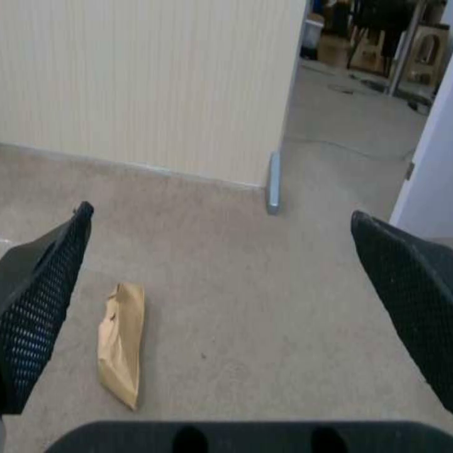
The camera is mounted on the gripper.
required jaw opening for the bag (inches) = 3.0
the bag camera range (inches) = 21.0
